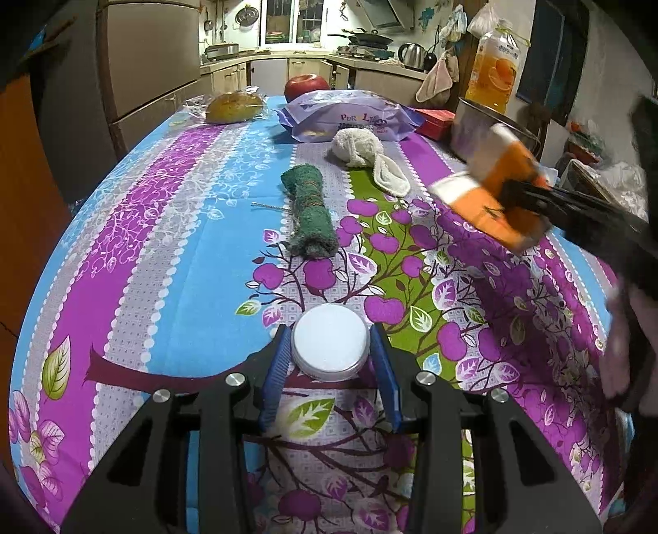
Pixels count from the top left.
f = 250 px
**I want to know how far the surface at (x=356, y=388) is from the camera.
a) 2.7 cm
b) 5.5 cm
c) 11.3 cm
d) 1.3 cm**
c

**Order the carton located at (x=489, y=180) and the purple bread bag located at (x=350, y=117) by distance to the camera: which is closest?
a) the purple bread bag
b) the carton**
b

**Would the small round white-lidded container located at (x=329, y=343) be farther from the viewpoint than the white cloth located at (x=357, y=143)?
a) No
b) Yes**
a

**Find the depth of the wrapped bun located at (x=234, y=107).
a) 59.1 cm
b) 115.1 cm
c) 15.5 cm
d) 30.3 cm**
d

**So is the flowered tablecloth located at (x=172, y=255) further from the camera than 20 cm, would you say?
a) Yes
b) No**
b

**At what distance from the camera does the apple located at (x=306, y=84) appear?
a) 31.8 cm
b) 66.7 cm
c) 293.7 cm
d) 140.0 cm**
a

